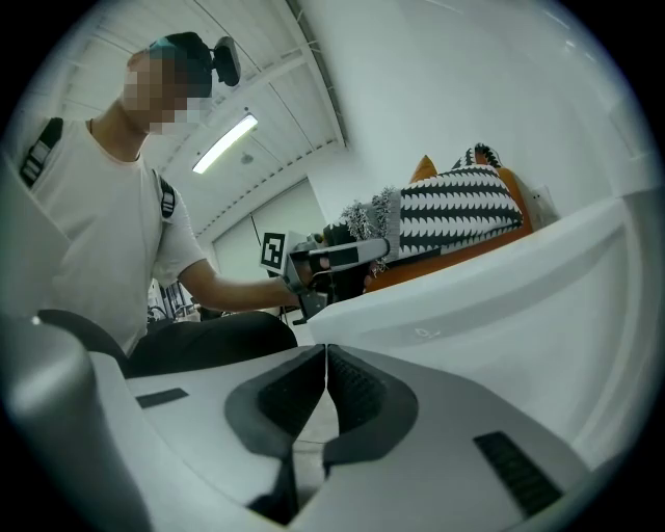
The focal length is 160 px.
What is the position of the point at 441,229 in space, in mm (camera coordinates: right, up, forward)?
(247, 87, 299)

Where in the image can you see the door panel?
(500, 280)

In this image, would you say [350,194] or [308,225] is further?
[308,225]

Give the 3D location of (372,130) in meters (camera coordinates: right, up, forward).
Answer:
(0.439, 1.411, 1.263)

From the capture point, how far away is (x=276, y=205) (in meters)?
3.437

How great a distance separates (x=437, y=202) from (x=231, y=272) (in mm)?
4907

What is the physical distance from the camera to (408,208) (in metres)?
0.333

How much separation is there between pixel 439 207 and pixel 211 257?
17.704 ft

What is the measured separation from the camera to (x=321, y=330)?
10.9 cm

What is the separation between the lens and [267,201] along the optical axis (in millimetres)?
3423

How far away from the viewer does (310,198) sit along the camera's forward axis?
3193 mm

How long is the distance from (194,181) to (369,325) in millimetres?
3740

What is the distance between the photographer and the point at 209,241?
3.973m

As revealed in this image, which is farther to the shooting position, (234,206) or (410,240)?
(234,206)

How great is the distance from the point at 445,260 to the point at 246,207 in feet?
13.742

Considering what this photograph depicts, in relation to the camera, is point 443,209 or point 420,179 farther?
point 420,179

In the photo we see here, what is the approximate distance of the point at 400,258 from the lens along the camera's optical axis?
0.334 metres

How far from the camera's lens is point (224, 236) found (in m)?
4.000
